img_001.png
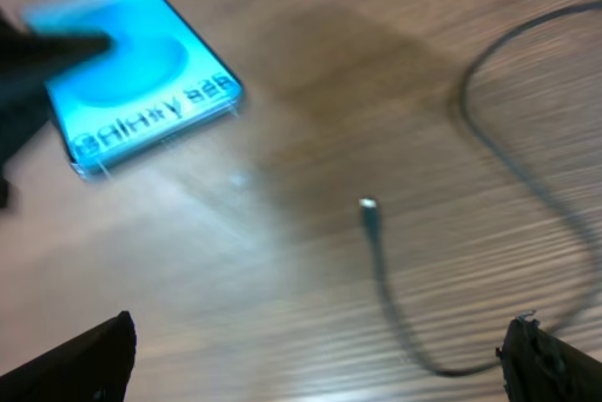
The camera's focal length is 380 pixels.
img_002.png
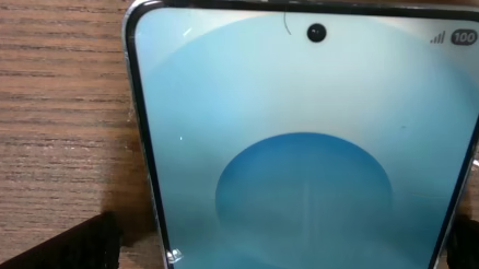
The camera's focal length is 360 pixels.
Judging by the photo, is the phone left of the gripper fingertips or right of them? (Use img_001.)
left
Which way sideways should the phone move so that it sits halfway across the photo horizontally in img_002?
left
